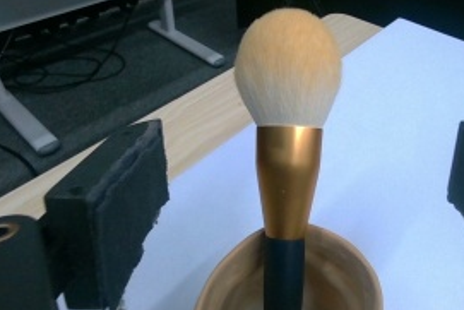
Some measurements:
<question>Check whether the width of the gold ferrule is under 9 mm.
a) Yes
b) No</question>
<answer>b)</answer>
<question>Say the depth of the gold ferrule.
a) 150 mm
b) 78 mm
c) 40 mm
d) 21 mm</question>
<answer>a)</answer>
<question>Next: overall length of the gold ferrule.
a) 98 mm
b) 212 mm
c) 460 mm
d) 45 mm</question>
<answer>d)</answer>
